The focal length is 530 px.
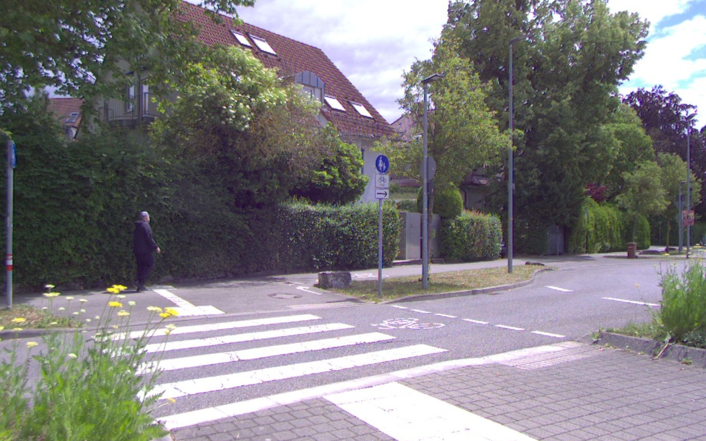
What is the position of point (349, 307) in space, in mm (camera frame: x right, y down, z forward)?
(-91, 1567, 10014)

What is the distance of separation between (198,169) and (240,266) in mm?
2998

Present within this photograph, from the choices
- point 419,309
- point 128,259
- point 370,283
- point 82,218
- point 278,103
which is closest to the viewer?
point 419,309

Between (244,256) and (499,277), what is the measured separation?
7.35 metres

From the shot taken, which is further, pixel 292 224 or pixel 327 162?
pixel 327 162

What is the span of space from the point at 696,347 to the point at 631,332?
82 centimetres

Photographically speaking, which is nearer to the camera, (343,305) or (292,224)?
(343,305)

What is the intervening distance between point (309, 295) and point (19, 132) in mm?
6786

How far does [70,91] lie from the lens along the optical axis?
10.6 m

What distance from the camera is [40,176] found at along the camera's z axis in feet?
34.0

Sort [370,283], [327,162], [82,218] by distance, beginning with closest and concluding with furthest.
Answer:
[82,218], [370,283], [327,162]

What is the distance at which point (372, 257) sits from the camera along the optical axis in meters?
20.0

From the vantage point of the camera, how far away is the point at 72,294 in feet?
32.7

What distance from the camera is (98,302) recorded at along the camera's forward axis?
9395mm

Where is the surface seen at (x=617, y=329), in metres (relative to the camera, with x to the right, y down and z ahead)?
(3.50, 1.40, 7.50)

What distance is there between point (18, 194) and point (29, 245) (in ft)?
3.45

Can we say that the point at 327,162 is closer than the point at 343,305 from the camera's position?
No

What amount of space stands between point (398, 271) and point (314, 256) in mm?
2818

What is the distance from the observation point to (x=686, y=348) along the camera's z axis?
6648mm

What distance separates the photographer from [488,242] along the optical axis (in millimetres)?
27733

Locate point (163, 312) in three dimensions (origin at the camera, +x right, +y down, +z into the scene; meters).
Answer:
(-3.18, 1.48, 8.63)

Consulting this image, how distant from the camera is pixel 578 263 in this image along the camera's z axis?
80.4 feet

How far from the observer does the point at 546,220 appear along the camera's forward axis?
1345 inches
